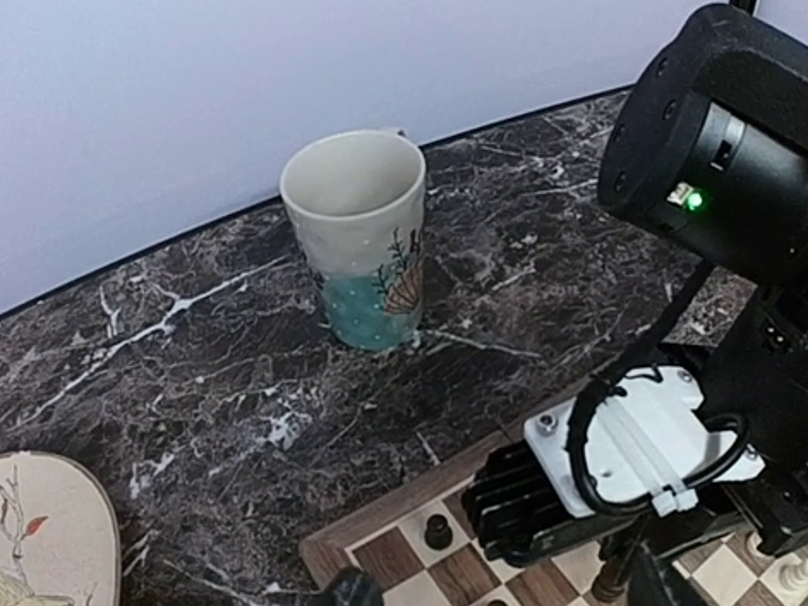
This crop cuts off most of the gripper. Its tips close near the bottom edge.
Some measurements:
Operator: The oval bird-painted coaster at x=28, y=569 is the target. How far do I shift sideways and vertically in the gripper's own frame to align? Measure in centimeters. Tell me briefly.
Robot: You'd move 31.5 centimeters to the left and 20.3 centimeters down.
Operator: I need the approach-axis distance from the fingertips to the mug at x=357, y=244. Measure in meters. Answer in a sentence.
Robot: The mug at x=357, y=244 lies ahead of the gripper tips, along the gripper axis, by 0.256 meters.
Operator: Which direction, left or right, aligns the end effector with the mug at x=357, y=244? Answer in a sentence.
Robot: Relative to my fingers, the mug at x=357, y=244 is on my left.
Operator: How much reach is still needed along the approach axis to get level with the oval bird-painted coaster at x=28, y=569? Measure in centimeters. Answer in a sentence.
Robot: Moving straight along its axis, the tool tip reaches the level of the oval bird-painted coaster at x=28, y=569 after 10.8 centimeters.
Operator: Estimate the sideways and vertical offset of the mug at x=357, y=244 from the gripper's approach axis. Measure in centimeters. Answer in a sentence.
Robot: The gripper should go 8.4 centimeters to the left and 3.3 centimeters down.
